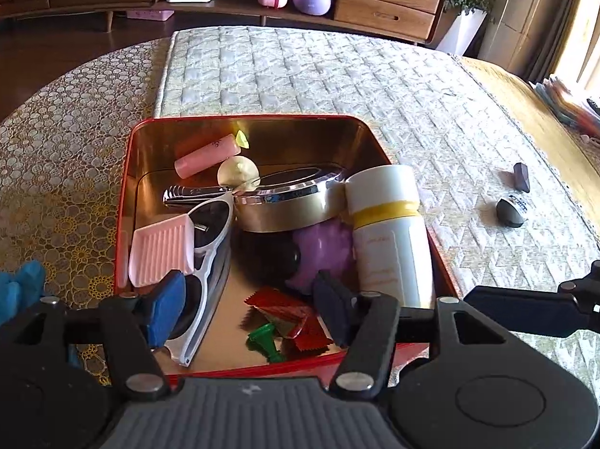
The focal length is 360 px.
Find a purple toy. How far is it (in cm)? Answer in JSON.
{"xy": [324, 250], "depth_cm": 20.1}
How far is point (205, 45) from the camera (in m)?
0.46
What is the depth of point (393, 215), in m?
0.19
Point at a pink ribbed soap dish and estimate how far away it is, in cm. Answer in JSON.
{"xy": [161, 250], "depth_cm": 21.9}
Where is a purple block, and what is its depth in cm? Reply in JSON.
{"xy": [520, 176], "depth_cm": 33.4}
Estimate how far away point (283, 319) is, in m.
0.20
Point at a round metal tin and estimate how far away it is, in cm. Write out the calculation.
Position in the image: (284, 201)
Opposite edges: (236, 211), (343, 189)
Size in pixels = √((343 − 236)² + (211 − 189)²) = 109 px
Physical size ≈ 6.7 cm
Depth = focal length × physical size ÷ size in pixels = 360 × 6.7 ÷ 109 = 22.1 cm
